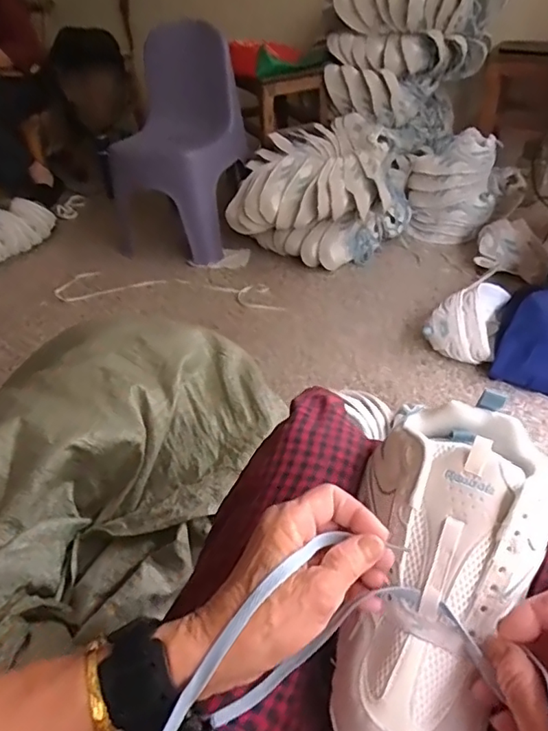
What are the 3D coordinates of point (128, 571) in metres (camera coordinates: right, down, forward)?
(-0.187, 0.265, 0.676)

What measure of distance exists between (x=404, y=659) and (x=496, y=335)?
970 mm

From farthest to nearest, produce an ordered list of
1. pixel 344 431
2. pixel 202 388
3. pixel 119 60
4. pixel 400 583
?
pixel 119 60
pixel 202 388
pixel 344 431
pixel 400 583

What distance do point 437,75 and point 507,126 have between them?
0.280 m

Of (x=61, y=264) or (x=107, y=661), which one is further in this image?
(x=61, y=264)

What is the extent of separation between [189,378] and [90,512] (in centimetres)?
25.1

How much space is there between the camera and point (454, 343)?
3.620 feet

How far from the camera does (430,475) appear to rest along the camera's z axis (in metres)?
0.347

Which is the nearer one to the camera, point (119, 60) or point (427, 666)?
point (427, 666)

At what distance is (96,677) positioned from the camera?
0.899 ft

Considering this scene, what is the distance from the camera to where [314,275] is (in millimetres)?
1507

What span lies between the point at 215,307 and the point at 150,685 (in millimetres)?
1189

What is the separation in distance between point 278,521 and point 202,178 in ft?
4.484

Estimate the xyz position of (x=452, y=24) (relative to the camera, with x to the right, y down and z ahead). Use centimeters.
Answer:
(50.3, -95.9, 148.0)

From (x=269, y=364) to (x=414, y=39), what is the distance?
42.35 inches

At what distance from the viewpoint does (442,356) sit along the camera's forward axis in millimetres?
1181

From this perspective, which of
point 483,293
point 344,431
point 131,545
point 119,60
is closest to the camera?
point 344,431

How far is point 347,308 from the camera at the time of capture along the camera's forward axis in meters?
1.377

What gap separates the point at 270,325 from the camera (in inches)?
52.94

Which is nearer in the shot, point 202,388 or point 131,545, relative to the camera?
point 131,545

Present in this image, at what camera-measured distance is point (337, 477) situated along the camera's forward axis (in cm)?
39.8

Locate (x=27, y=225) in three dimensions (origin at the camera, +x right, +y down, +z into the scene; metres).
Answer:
(-0.810, -0.460, 1.731)

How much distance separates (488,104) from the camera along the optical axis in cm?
167.8
